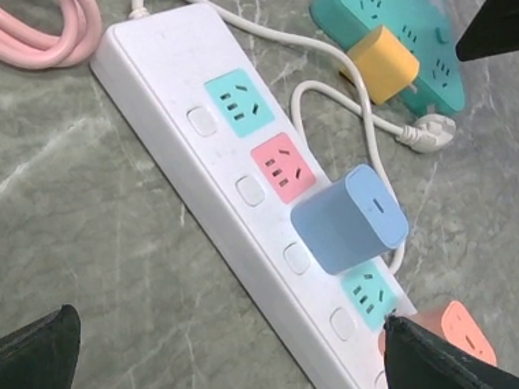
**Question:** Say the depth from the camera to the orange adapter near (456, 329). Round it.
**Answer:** ~26 centimetres.

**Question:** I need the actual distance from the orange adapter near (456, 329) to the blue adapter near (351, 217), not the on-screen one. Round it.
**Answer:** ~8 centimetres.

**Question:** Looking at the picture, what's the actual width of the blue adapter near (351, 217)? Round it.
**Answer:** ~5 centimetres.

